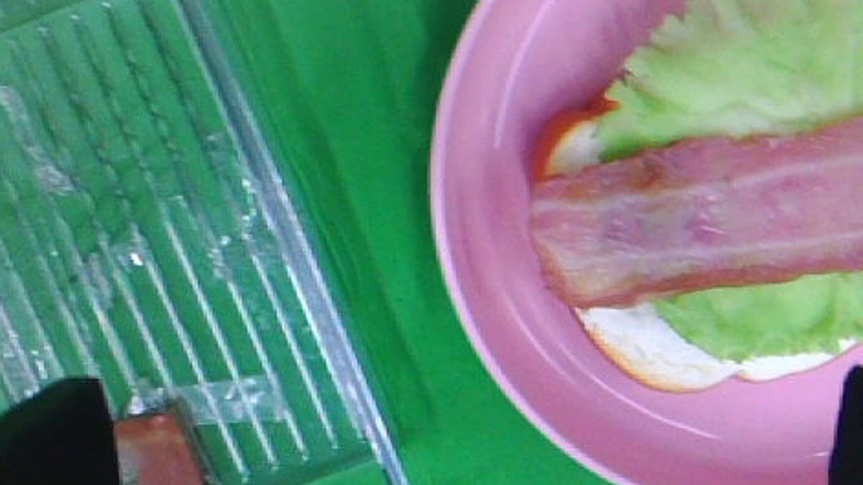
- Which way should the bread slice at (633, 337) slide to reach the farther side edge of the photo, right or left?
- Left
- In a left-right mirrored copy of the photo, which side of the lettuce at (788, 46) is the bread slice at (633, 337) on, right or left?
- Right
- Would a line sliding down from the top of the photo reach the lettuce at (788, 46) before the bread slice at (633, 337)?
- Yes
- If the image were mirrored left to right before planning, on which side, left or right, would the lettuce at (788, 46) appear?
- Left
